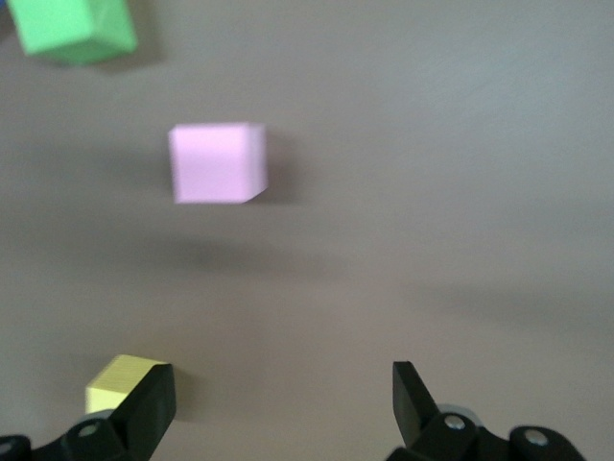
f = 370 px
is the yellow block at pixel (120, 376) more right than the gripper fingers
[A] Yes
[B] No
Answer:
[B] No
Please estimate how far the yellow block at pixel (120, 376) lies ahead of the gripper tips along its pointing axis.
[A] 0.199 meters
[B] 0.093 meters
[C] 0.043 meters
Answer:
[A] 0.199 meters
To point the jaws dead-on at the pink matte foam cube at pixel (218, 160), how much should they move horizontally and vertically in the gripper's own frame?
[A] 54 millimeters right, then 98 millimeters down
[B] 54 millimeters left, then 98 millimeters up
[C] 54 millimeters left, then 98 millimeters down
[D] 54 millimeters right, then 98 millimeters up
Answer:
[B] 54 millimeters left, then 98 millimeters up
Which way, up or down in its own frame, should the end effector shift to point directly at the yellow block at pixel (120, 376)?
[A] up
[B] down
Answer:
[B] down
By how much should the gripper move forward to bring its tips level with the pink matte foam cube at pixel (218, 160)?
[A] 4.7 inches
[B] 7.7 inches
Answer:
[A] 4.7 inches
